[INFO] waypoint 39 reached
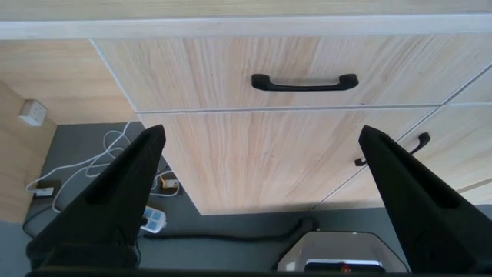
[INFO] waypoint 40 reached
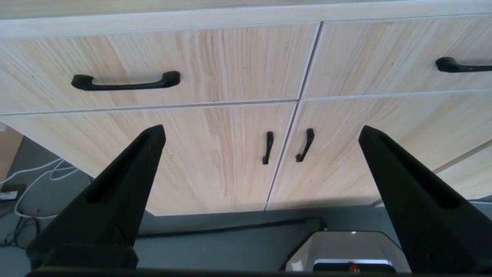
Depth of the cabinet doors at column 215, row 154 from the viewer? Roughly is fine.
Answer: 0.52 meters.
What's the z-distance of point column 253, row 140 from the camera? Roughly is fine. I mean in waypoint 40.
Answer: 0.48 meters.
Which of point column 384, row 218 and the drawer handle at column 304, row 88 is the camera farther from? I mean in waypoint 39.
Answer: Point column 384, row 218.
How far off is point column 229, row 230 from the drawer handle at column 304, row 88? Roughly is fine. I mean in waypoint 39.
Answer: 0.80 meters.
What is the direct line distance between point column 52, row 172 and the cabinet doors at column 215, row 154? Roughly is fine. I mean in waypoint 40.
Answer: 0.95 meters.
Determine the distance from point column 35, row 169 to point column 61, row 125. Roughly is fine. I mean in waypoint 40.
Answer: 0.93 meters.
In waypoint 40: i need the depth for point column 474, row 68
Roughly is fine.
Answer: 0.32 meters.
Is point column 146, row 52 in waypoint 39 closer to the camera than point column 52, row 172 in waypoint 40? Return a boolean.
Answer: True
